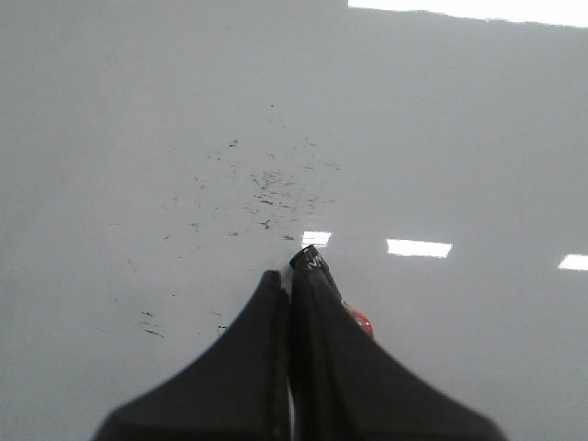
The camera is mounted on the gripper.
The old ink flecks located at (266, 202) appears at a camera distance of 330 millimeters.
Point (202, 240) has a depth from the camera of 323 millimeters.
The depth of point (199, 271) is 320 millimeters.
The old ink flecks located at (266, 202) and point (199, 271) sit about 68 millimeters from each other.
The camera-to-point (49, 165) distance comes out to 326 millimeters.
